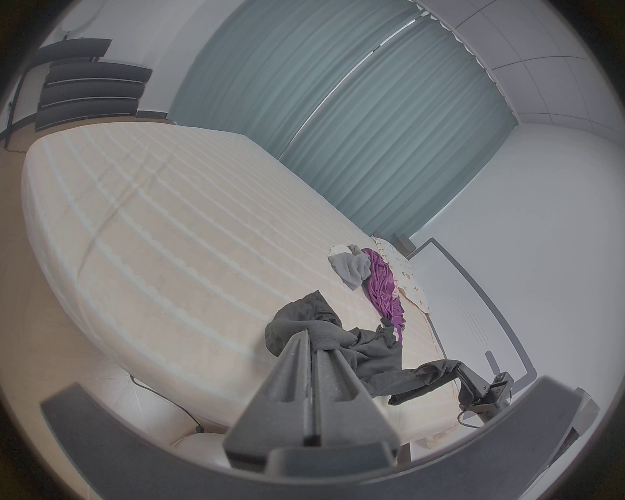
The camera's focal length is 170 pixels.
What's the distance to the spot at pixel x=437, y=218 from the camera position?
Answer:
160cm
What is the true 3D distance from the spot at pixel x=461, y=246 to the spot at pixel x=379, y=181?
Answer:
100cm
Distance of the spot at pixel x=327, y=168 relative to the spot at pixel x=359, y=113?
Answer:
62cm
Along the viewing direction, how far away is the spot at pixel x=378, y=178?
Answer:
158cm
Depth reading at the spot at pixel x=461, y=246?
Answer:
116cm
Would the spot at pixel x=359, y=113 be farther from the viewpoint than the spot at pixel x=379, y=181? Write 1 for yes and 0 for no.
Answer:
0
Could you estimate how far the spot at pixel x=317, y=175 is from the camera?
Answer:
163cm
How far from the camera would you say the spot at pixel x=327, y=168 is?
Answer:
159cm
